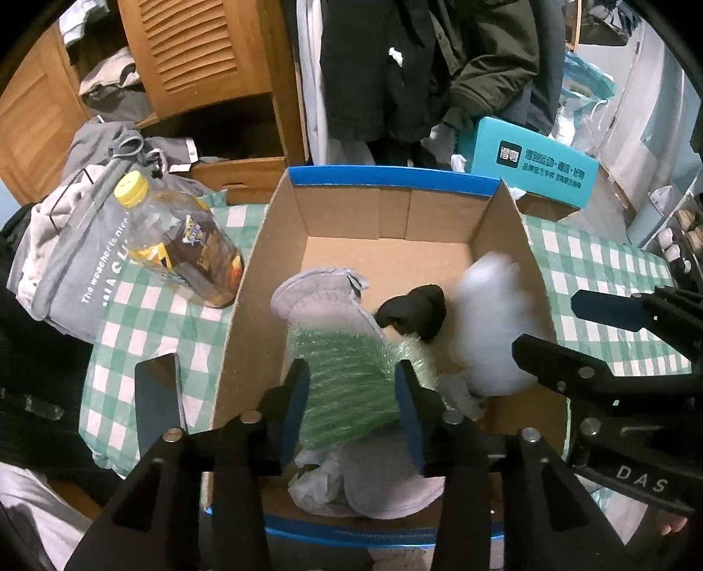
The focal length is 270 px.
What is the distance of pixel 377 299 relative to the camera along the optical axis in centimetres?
29.7

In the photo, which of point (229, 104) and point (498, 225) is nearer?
point (498, 225)

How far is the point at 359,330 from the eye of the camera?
0.674ft

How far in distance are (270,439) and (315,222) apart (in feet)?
0.916

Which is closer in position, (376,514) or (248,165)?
(376,514)

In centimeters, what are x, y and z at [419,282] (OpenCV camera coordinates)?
(8.0, -1.6, 30.3)

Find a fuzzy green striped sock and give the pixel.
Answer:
[347,387]

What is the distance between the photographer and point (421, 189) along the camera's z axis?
253 millimetres

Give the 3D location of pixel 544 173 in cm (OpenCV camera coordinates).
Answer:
(40.8, -25.9, 41.4)

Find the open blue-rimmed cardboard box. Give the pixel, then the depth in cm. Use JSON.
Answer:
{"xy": [396, 211], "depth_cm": 28.6}

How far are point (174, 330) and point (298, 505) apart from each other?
0.876 ft

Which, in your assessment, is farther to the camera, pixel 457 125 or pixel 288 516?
pixel 457 125

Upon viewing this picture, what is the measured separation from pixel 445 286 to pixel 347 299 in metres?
0.131

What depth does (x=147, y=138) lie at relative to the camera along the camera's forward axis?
1.927 ft

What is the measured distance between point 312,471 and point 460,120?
0.560m

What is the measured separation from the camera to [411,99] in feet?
1.360

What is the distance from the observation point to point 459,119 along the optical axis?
1.294 ft

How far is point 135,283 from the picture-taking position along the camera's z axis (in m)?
0.319

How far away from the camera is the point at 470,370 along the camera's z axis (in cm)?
18.9
